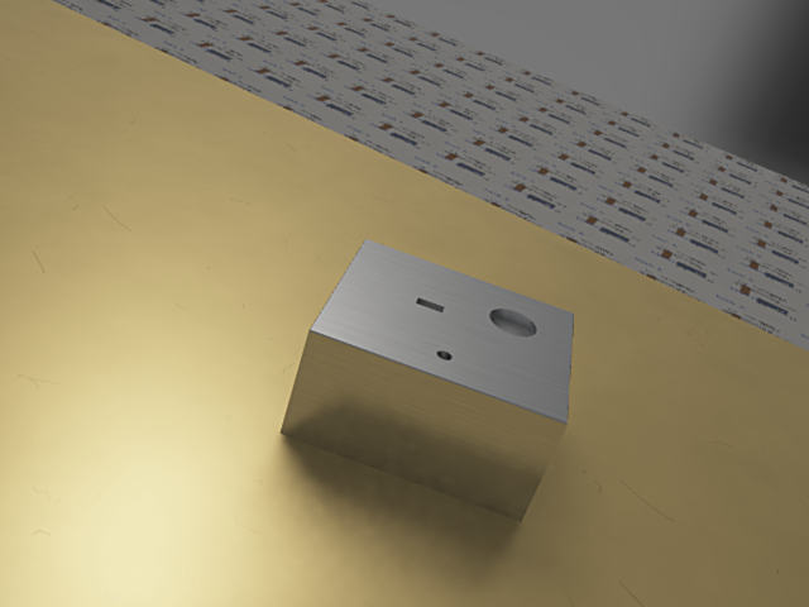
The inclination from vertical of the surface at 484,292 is 90 degrees.
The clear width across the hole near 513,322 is 2.2 centimetres.
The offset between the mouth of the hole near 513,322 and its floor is 0.5 centimetres.
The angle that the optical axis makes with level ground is 28 degrees.
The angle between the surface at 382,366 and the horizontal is 90 degrees.
